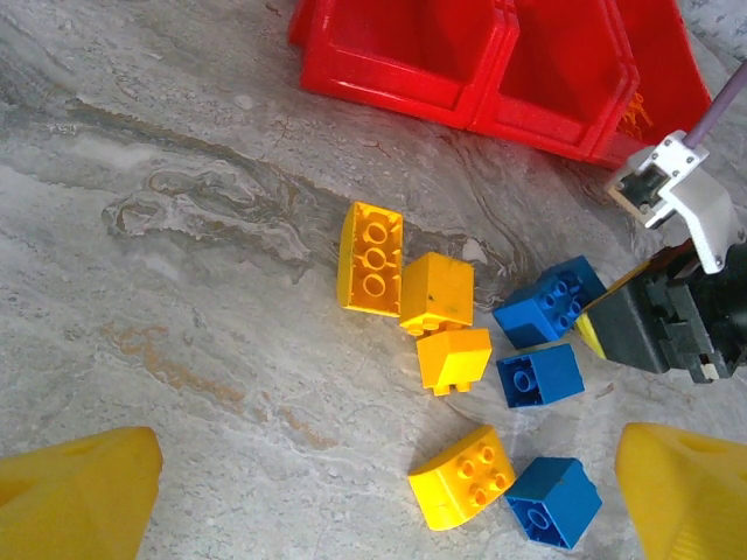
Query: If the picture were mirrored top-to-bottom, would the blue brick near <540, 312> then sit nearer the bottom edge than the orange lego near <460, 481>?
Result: yes
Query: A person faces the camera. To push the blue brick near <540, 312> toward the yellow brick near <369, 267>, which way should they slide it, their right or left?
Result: right
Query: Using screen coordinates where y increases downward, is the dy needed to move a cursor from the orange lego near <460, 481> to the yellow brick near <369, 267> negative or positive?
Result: negative
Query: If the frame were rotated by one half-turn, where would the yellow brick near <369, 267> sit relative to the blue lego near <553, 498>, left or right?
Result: right
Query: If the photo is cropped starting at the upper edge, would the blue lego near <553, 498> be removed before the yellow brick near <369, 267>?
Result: no
